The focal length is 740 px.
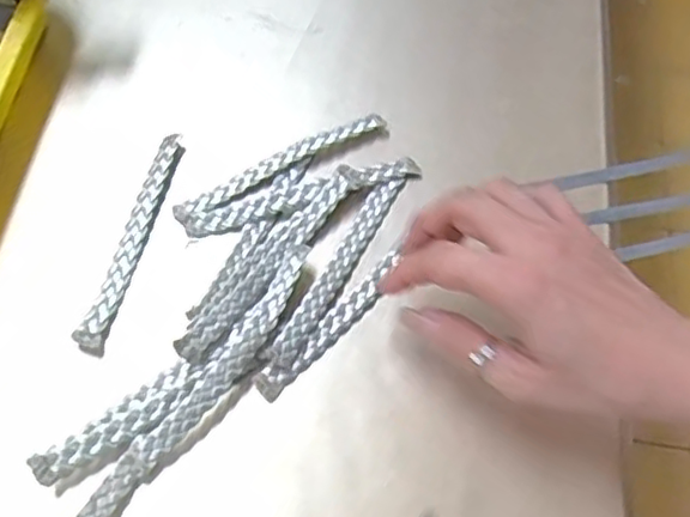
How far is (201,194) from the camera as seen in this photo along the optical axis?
0.410 m

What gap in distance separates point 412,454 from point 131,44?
1.046 ft

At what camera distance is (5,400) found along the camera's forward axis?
350 mm

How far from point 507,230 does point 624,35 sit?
52.52 inches

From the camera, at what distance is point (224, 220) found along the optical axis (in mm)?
402

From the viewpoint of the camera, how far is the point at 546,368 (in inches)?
12.05

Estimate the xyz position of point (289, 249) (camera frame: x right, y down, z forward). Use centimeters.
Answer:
(-2.9, -0.5, 39.0)

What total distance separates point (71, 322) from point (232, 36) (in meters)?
0.218

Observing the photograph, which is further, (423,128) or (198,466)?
(423,128)

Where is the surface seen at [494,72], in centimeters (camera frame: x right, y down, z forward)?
(9.6, -12.0, 47.5)

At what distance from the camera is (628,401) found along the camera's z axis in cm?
30.0

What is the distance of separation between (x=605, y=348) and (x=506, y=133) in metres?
0.187

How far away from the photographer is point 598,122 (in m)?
0.454

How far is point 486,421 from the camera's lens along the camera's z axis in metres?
0.350

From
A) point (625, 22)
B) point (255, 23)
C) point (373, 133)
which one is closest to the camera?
point (373, 133)

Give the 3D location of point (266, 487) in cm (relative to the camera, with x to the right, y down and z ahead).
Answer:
(-3.5, 10.4, 33.4)

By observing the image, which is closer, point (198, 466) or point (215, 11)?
point (198, 466)

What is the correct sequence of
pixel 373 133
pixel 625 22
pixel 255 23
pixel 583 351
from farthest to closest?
pixel 625 22, pixel 255 23, pixel 373 133, pixel 583 351

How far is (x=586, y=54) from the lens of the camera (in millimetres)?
485

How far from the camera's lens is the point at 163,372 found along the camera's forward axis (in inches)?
13.94

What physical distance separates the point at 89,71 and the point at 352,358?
0.257 m

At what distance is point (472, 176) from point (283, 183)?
110mm

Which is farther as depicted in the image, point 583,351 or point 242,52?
point 242,52
